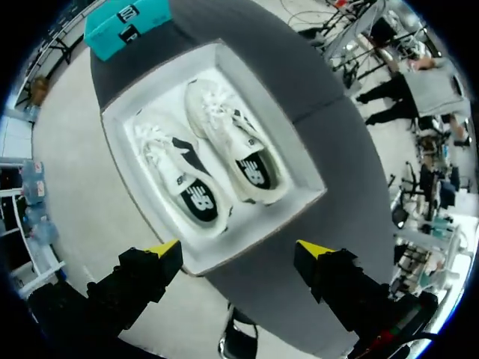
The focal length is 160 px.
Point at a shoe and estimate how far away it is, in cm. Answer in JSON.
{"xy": [218, 121], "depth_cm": 23.8}
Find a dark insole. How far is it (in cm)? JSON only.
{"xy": [198, 198], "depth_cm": 28.9}
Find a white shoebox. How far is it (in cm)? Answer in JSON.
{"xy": [160, 89], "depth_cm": 29.1}
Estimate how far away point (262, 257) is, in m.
0.358
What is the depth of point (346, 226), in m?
0.395
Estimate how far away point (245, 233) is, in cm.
30.2
